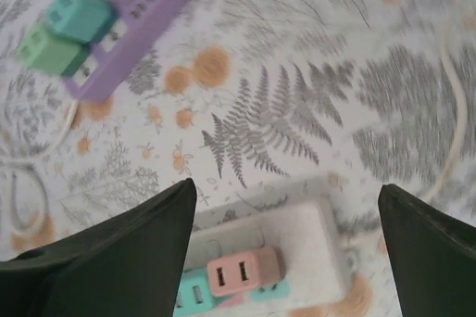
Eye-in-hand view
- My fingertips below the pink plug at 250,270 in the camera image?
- no
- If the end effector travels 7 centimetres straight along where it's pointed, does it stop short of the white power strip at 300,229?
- no
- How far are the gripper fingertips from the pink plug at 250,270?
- 118 millimetres
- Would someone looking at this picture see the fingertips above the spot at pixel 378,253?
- yes
